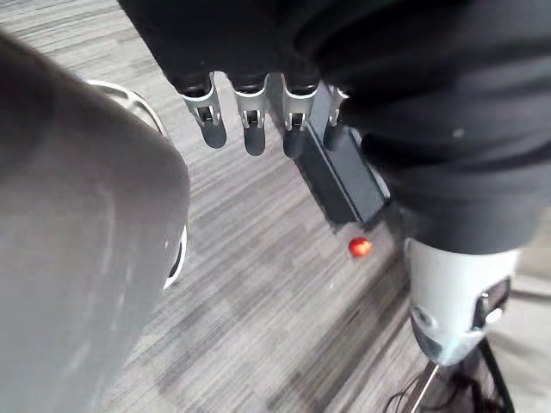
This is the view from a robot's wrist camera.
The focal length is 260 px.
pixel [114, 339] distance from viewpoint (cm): 11
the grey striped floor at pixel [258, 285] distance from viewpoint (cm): 70
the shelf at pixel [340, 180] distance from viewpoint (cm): 69
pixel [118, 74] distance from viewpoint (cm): 55
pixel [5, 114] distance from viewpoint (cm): 7
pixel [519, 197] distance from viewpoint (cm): 6
